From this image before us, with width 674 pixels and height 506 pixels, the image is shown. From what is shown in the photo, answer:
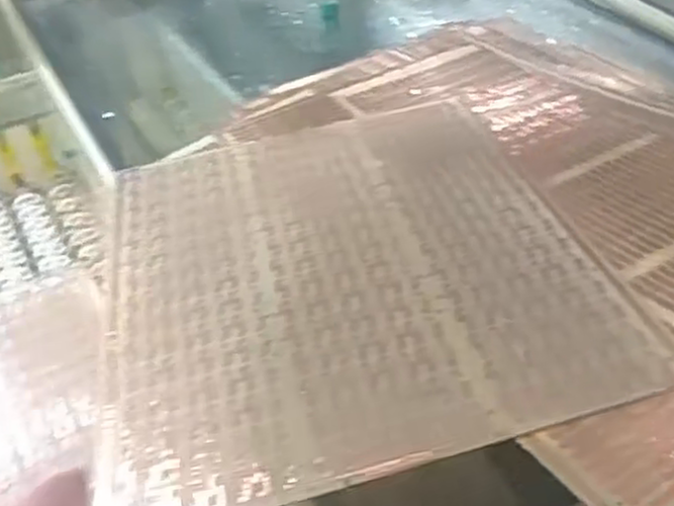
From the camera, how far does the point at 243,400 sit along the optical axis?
0.437 m

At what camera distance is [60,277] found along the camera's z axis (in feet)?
2.782

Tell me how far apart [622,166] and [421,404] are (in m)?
0.283

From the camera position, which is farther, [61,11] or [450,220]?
[61,11]

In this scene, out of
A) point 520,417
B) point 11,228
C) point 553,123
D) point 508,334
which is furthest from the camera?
point 11,228

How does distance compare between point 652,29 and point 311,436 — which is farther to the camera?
point 652,29

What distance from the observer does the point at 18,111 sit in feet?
3.612

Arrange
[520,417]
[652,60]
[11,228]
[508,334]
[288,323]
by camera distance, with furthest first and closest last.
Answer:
[11,228] > [652,60] > [288,323] > [508,334] > [520,417]

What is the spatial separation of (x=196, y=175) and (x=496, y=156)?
0.845 ft

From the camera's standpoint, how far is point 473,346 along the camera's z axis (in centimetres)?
44.1

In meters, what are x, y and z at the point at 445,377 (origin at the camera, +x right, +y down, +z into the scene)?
(0.063, 0.072, 0.426)

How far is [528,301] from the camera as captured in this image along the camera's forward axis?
0.464 meters

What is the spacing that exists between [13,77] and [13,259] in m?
0.332

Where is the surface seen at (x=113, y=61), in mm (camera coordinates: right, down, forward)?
(-307, -263, 1042)

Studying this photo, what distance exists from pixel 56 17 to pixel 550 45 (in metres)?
0.635

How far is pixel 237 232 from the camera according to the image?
1.895 feet

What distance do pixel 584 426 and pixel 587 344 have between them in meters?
0.060

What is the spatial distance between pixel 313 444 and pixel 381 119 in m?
0.374

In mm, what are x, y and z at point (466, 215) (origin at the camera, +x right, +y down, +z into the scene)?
(96, -28, 551)

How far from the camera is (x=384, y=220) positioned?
56.1 cm

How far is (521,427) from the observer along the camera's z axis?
0.388 metres

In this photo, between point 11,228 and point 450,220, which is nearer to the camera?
point 450,220

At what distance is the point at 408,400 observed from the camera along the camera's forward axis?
0.419 metres
